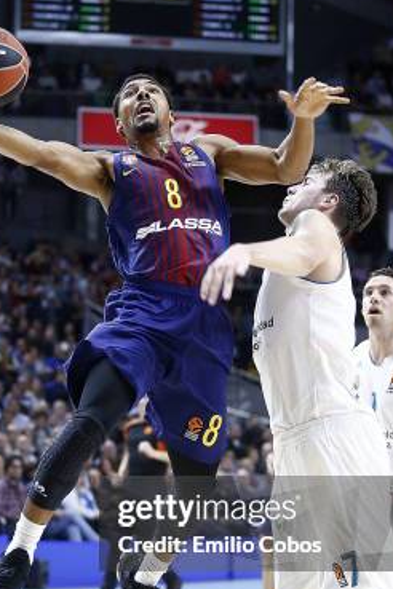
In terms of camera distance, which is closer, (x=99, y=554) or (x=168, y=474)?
(x=168, y=474)

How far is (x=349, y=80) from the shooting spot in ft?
90.1

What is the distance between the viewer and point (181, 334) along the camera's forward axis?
502 cm

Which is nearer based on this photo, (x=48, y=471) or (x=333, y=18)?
(x=48, y=471)

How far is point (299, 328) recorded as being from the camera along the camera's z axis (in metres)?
5.11

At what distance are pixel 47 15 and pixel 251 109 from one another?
6037 millimetres

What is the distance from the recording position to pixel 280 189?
92.6 ft

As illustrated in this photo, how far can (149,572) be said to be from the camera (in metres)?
5.13

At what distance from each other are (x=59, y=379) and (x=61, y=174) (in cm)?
1392

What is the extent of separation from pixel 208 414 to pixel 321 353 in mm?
462

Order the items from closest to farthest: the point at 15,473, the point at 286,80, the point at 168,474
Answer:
the point at 168,474 < the point at 15,473 < the point at 286,80

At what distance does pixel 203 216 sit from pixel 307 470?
3.27ft

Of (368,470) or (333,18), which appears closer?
(368,470)

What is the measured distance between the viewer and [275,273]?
5.21 m

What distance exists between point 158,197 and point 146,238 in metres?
0.17

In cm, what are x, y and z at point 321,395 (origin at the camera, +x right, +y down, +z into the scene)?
(45, 36, 511)

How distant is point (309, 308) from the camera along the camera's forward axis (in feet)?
16.8

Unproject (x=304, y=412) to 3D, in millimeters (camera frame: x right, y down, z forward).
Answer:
(387, 424, 5118)

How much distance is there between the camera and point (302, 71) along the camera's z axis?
98.2 ft

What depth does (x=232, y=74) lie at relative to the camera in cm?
2632

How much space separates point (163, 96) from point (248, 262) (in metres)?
1.34

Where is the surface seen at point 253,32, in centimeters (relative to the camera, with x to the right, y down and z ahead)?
(75, -347, 1915)

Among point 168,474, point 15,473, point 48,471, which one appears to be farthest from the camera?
point 15,473
